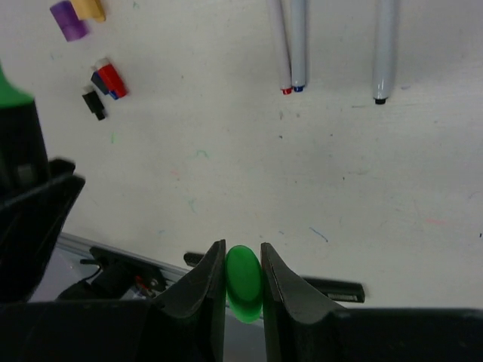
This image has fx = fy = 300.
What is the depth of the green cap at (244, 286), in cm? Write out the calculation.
Real span ≈ 3.4 cm
Edges: (241, 245), (247, 323)
Apparent span = √((247 − 241)² + (323 − 245)²) = 78 px
Distance from the camera = focal length × real span ÷ apparent span = 300 × 3.4 ÷ 78 = 13.1 cm
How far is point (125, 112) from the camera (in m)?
0.342
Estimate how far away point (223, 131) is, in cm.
29.3
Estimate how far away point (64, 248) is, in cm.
73.2
